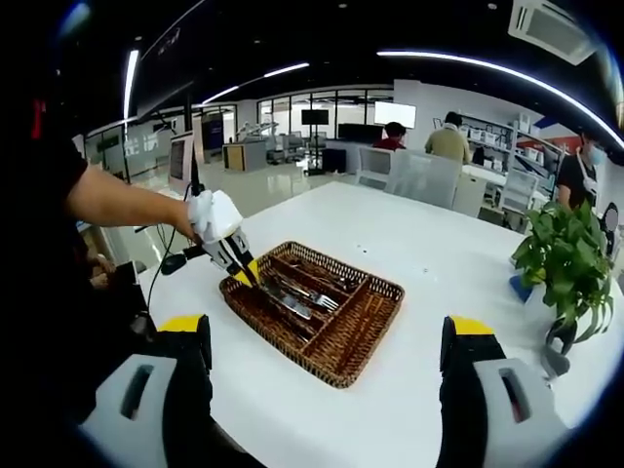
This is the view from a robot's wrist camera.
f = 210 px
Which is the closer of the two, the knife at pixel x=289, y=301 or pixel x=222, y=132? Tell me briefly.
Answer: The knife at pixel x=289, y=301 is closer to the camera.
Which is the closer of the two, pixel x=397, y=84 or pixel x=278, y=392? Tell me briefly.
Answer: Pixel x=278, y=392 is closer to the camera.
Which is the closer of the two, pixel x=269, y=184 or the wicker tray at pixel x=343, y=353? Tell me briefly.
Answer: The wicker tray at pixel x=343, y=353 is closer to the camera.
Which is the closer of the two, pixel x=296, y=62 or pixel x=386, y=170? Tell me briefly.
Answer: Pixel x=386, y=170 is closer to the camera.
